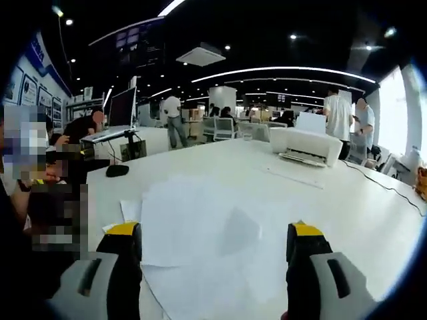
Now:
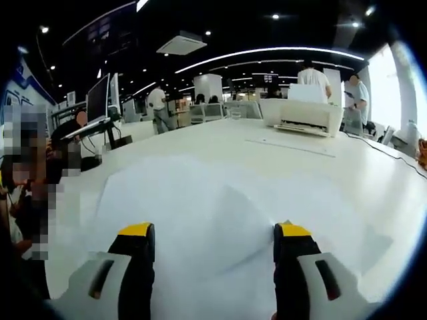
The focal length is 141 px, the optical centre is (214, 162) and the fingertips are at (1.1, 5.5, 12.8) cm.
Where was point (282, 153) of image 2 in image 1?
[280, 183]
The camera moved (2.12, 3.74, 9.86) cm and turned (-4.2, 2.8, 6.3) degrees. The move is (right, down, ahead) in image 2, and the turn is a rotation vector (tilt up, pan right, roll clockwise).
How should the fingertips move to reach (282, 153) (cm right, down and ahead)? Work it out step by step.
Match in image 1: (280, 183)
Lens distortion: too large to triangulate
Estimated depth ≈ 31.7 cm
Right of the camera ≈ 16.9 cm
Down from the camera ≈ -2.1 cm
From the fingertips = (right, down, depth) − fingertips = (16.9, -2.1, 31.7) − (1.1, 5.5, 12.8) = (15.8, -7.6, 18.9) cm
Is that point where the fingertips would close? no
